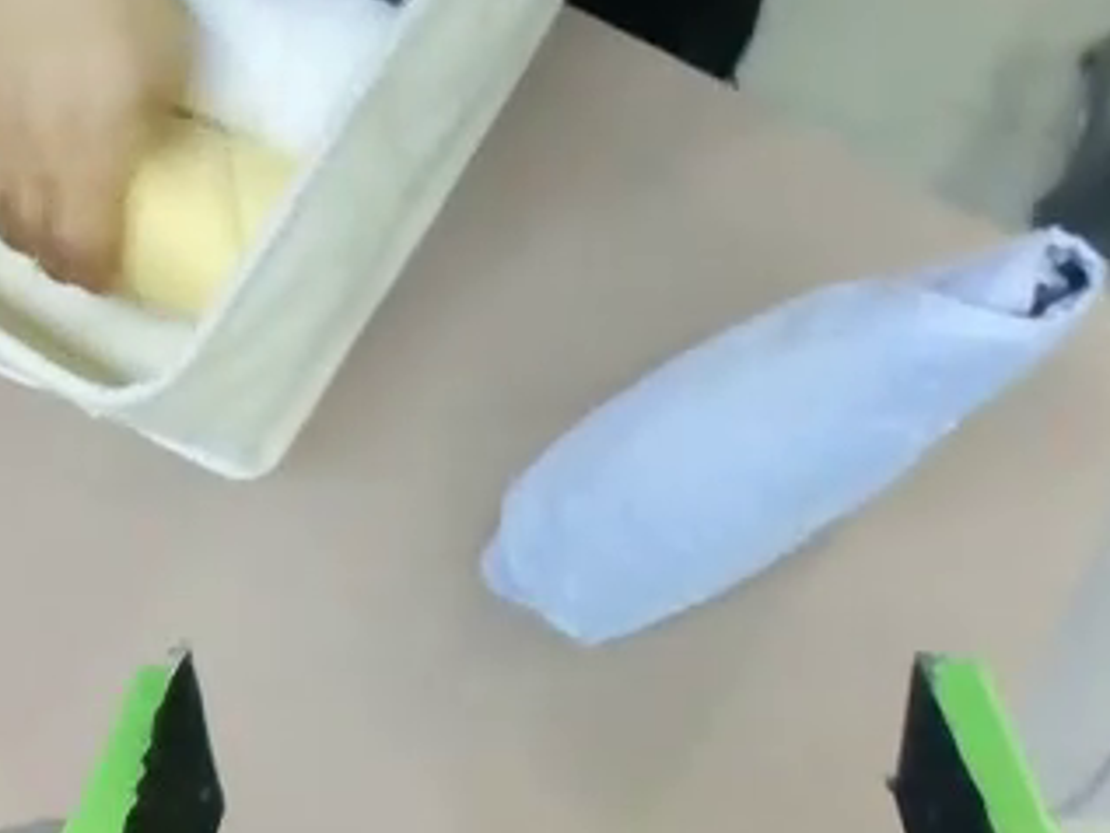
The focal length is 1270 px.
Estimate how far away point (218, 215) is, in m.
0.481
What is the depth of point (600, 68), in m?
0.574
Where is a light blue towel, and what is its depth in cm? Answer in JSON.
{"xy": [775, 428], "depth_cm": 41.0}
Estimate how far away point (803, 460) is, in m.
0.410
